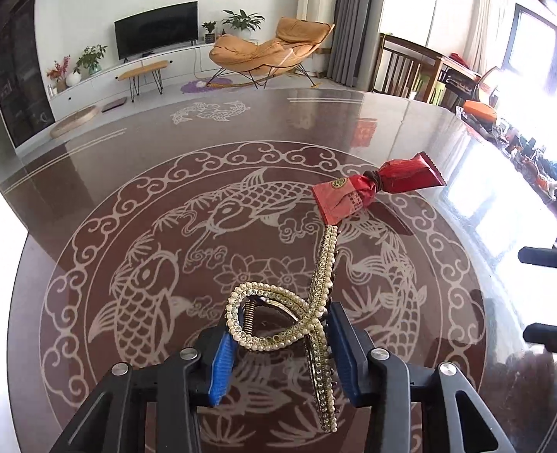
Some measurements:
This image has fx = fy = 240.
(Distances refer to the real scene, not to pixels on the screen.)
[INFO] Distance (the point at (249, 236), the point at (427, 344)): 0.150 m
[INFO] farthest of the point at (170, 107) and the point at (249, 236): the point at (170, 107)
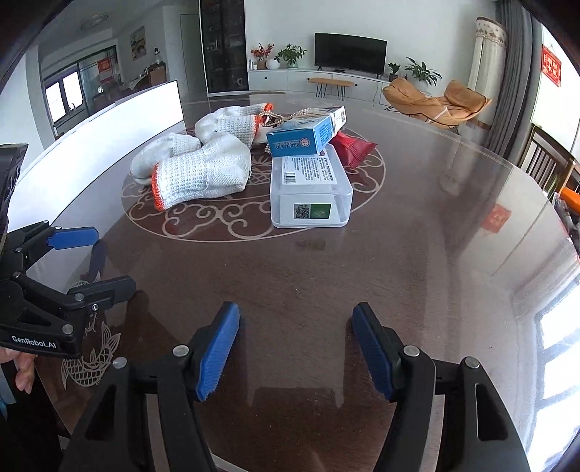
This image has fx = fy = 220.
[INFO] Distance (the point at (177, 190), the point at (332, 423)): 0.224 m
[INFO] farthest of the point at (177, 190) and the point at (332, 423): the point at (177, 190)
